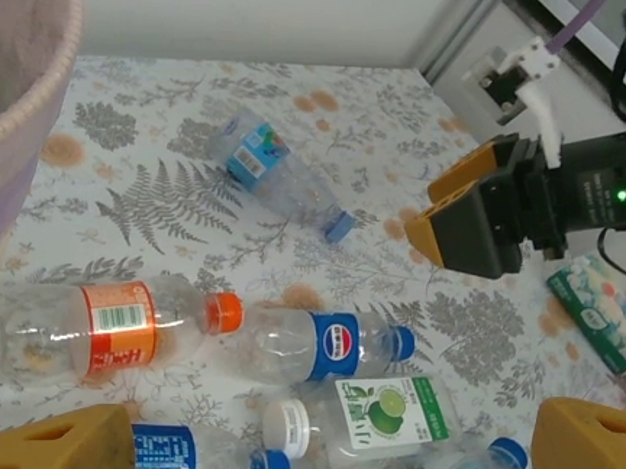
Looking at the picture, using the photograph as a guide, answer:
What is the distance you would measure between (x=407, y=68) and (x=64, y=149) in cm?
60.6

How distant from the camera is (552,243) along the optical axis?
0.338m

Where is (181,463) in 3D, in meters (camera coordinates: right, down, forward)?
(-0.074, 0.130, 0.326)

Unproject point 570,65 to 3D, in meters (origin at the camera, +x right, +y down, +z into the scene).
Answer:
(0.403, -0.265, 0.876)

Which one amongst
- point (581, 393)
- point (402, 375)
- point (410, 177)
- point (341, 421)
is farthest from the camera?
point (410, 177)

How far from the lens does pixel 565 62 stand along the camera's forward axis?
2.886 ft

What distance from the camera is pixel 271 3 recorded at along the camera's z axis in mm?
730

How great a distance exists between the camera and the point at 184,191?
531 millimetres

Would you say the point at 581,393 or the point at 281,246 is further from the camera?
the point at 581,393

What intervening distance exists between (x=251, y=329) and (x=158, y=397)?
79 mm

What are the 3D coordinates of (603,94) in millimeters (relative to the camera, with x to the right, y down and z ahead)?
(441, -212, 848)

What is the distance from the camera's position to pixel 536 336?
649 millimetres

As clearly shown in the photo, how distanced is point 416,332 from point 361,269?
0.082 metres

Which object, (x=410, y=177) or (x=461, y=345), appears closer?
(x=461, y=345)

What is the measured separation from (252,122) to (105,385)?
292 mm

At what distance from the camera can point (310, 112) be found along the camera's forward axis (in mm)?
710

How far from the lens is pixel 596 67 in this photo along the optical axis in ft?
2.776

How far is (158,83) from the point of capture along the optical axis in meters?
0.607

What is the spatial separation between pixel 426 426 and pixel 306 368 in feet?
0.353

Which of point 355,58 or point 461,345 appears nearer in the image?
point 461,345

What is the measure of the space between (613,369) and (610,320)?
60 millimetres

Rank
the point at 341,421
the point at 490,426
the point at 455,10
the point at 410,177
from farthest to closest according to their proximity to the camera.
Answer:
the point at 455,10
the point at 410,177
the point at 490,426
the point at 341,421

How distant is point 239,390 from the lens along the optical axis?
43.4 cm
